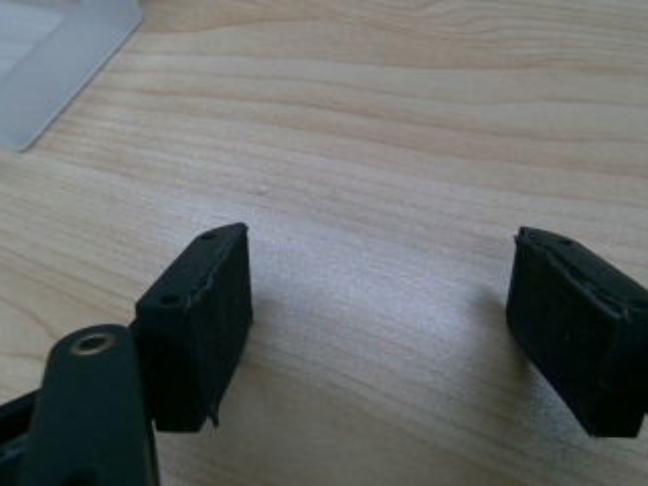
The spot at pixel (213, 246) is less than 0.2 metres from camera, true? Yep.
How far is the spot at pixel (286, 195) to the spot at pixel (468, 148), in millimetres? Approximately 56 millimetres.
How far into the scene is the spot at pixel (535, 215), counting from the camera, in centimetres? The depth is 12 centimetres.
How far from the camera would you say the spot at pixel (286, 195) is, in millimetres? The camera is 124 millimetres from the spot at pixel (286, 195).
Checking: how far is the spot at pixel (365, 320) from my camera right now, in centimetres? It's about 11 centimetres away.
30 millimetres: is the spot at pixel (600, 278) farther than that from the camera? Yep.
